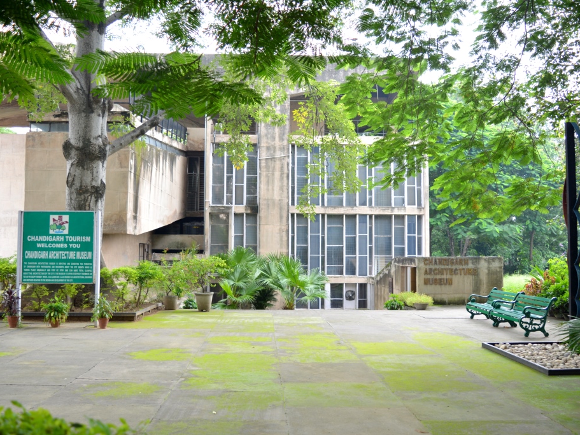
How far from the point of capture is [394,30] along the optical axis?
735cm

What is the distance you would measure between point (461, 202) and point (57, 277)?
317 inches

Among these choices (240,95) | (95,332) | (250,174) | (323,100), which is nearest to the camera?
(240,95)

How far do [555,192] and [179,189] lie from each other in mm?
23229

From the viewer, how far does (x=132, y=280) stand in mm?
13062

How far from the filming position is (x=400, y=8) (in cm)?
603

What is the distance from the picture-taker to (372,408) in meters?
5.66

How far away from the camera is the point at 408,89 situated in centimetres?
833

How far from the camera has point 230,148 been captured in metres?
16.0

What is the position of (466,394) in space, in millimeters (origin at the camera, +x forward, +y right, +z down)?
(6292, 1985, 1992)

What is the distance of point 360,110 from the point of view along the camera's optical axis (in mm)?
9092

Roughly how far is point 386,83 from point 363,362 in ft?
13.7

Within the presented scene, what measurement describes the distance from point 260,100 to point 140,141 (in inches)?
636

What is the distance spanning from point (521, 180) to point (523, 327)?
2.83m

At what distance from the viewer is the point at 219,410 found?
18.1 ft

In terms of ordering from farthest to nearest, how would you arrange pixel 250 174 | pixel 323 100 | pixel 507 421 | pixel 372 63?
pixel 250 174 > pixel 323 100 > pixel 372 63 > pixel 507 421

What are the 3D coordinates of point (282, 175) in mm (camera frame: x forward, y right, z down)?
(29370, -397, -2196)

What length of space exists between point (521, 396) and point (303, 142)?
10307 millimetres

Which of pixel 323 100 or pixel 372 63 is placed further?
pixel 323 100

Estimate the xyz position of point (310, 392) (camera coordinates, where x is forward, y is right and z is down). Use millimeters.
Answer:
(6298, 229, 1956)

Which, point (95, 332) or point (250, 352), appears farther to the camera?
point (95, 332)

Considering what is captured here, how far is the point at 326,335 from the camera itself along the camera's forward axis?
423 inches

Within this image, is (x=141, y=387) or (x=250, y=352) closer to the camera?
(x=141, y=387)
